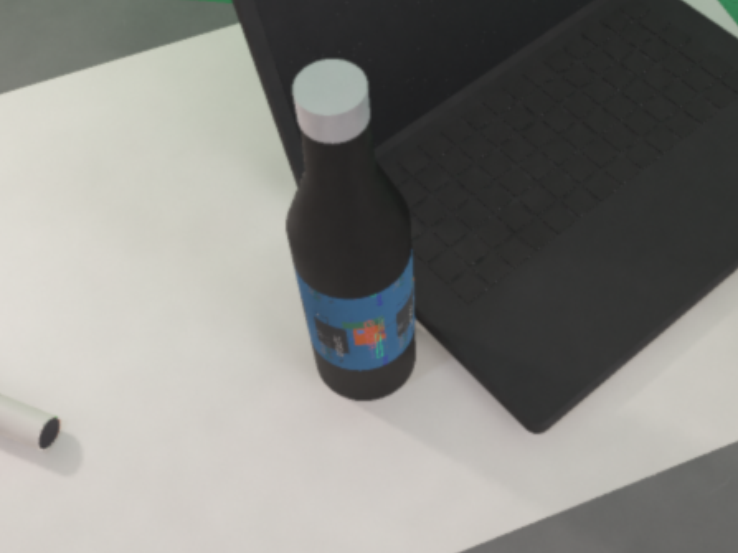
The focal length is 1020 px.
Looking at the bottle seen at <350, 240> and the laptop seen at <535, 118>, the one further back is the laptop.
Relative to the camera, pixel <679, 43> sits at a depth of 70.6 cm.
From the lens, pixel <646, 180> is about 64.6 cm away.
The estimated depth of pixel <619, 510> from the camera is 54.5 cm.
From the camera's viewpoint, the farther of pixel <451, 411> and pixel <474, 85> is pixel <474, 85>.
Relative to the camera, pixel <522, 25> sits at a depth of 69.0 cm.
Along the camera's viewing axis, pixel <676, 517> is 54.1 cm out.
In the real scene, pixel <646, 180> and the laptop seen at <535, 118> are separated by 8.6 cm, point to point.
